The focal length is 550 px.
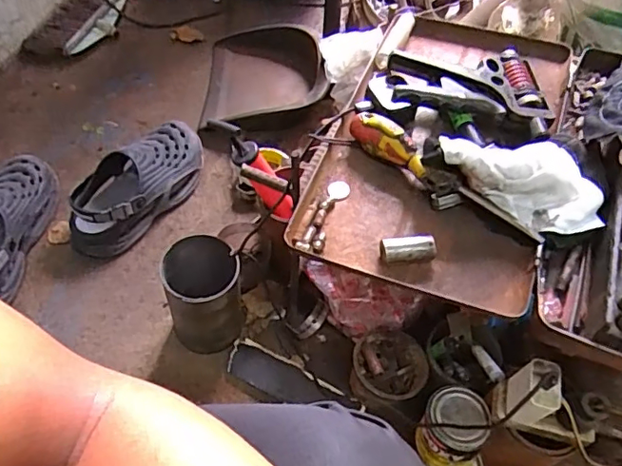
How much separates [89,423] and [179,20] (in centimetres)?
112.7

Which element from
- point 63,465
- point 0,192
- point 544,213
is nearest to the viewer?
point 63,465

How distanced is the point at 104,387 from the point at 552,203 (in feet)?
1.231

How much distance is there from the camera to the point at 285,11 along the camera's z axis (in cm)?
123.2

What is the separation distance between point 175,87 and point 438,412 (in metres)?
0.802

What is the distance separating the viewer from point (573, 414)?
1.755ft

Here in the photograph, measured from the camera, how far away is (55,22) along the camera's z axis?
1.155m

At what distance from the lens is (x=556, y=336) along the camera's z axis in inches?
16.17

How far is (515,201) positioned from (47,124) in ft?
2.996

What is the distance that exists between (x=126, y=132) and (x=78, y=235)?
0.871ft

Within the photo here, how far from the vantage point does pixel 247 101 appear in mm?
1106

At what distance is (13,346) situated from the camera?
8.78 inches

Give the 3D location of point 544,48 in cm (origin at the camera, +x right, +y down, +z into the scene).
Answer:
(25.6, -20.3, 59.8)

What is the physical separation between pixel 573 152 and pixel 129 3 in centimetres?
106.1

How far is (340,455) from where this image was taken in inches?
11.42

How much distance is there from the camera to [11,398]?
210mm

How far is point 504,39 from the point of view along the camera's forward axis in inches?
23.95

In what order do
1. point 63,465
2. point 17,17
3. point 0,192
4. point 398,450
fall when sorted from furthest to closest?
1. point 17,17
2. point 0,192
3. point 398,450
4. point 63,465

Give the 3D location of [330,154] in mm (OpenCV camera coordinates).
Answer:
(19, -76, 527)

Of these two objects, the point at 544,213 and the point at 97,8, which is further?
the point at 97,8

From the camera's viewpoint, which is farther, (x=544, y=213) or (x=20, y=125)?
(x=20, y=125)

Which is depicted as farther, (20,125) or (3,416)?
(20,125)

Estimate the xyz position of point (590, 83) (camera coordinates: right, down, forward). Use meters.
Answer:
(0.298, -0.160, 0.582)
